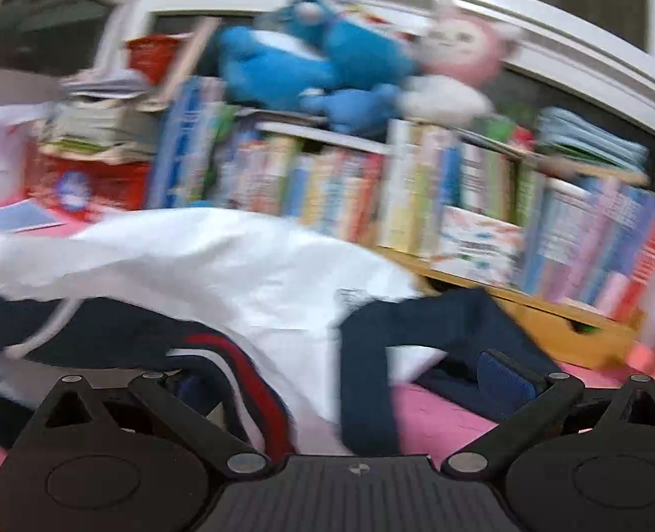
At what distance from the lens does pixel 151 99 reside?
1.741 ft

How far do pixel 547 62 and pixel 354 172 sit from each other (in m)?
0.44

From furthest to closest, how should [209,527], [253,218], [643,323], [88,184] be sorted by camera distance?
[88,184]
[643,323]
[253,218]
[209,527]

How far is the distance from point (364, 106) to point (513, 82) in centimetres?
31.5

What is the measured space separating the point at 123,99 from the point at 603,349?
84.9cm

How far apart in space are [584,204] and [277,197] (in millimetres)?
468

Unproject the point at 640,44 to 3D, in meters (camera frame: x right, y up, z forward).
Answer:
(0.625, 0.458, 0.469)

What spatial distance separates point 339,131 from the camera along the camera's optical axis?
0.54 metres

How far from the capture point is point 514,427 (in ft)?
0.21

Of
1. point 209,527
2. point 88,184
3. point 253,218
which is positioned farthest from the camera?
point 88,184

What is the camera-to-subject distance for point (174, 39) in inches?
20.46

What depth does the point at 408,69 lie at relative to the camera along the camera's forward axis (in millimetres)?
517

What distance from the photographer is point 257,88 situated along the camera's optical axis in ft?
1.73

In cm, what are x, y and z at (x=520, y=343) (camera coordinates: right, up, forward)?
(19.0, -7.8, 33.6)

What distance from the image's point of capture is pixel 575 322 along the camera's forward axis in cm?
48.3

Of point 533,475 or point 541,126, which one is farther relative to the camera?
point 541,126

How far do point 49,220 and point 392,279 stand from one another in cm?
59.5

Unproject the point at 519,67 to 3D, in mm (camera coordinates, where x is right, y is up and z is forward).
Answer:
(348, 371, 566)

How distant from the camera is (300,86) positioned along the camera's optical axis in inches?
20.76

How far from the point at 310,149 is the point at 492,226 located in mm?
290

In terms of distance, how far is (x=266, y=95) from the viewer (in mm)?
533

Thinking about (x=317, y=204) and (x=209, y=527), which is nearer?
(x=209, y=527)

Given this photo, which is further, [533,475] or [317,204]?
[317,204]
